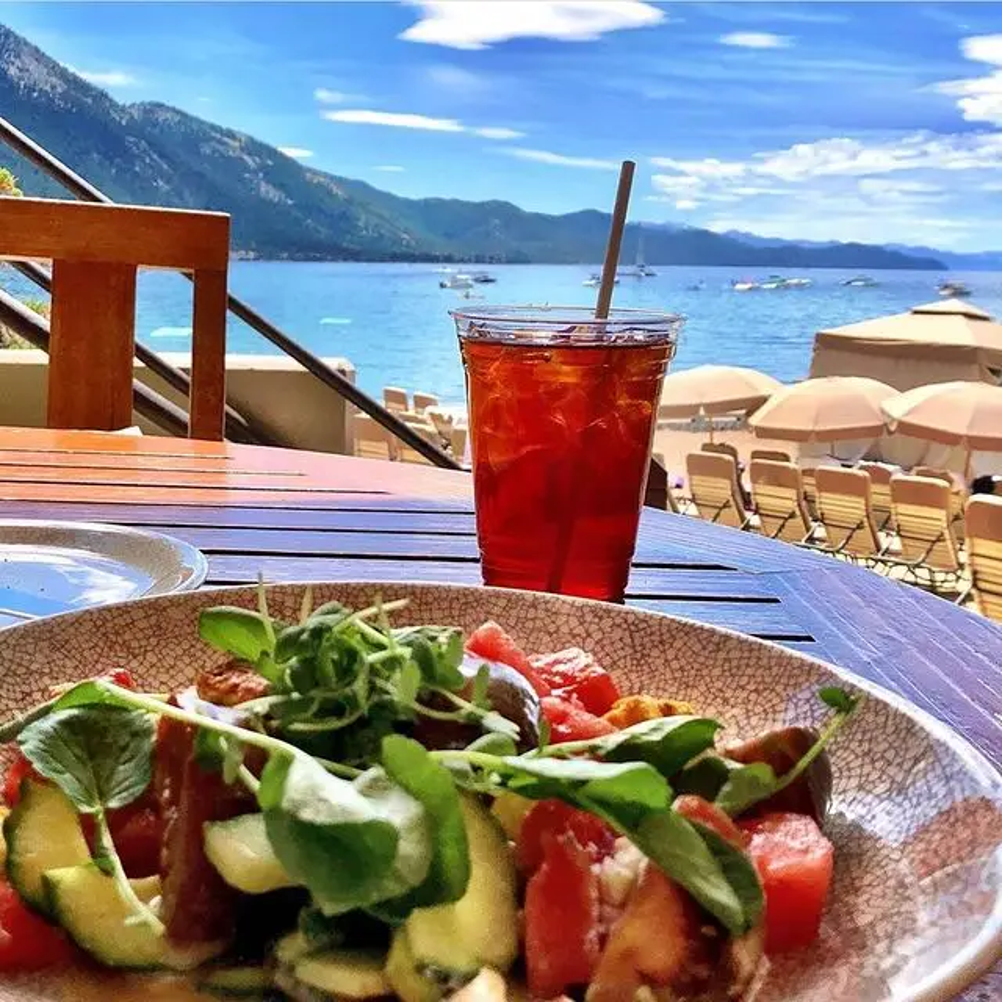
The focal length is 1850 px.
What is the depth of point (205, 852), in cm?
43.5
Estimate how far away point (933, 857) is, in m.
0.487
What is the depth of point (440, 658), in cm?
48.4
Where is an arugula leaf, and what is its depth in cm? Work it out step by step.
Pixel: (439, 816)
Edges: (409, 738), (448, 902)
Span in the image = √((448 − 409)² + (902 − 738)²) = 169 px
Real span ≈ 3.9 cm
Depth = focal length × real span / span in the image = 1850 × 3.9 / 169 = 42.7 cm
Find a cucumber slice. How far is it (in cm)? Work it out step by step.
Pixel: (113, 922)
Edges: (43, 879), (196, 966)
Span in the image = √((196 − 43)² + (966 − 879)²) = 176 px
Real span ≈ 4.2 cm
Depth = focal length × real span / span in the image = 1850 × 4.2 / 176 = 44.1 cm
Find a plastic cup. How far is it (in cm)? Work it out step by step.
Pixel: (562, 439)
Edges: (556, 589), (569, 307)
Span in the image = √((569 − 556)² + (589 − 307)²) = 282 px
Real span ≈ 11.2 cm
Depth = focal length × real span / span in the image = 1850 × 11.2 / 282 = 73.5 cm
